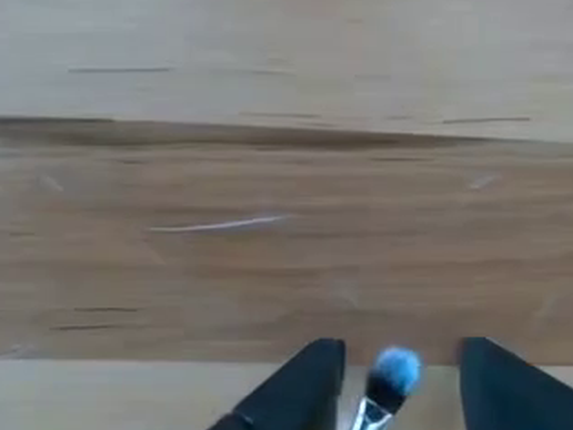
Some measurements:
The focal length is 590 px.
Operator: the camera and pixel (426, 181) less than 4 cm apart?
Robot: No.
Operator: What depth would a depth sensor at the camera report for pixel (226, 367), in cm? A rough figure will do.
Robot: 11
Operator: Now find how far pixel (226, 367) is from pixel (468, 4). [cm] A rough figure will do.
Robot: 7
Operator: Compute the depth of pixel (468, 4) in camera coordinates. [cm] A rough figure will do.
Robot: 8
Operator: How far off is pixel (442, 97) from pixel (359, 303), in cm? A rough figure will do.
Robot: 4
Operator: Pixel (295, 321) vs pixel (570, 407): is the first one nearer the camera?
Robot: No.
Operator: What's the spatial distance between pixel (570, 407) and pixel (426, 181), in cm? A rough figure will do.
Robot: 4
Operator: the camera and pixel (442, 97) less than 20 cm apart?
Robot: Yes.
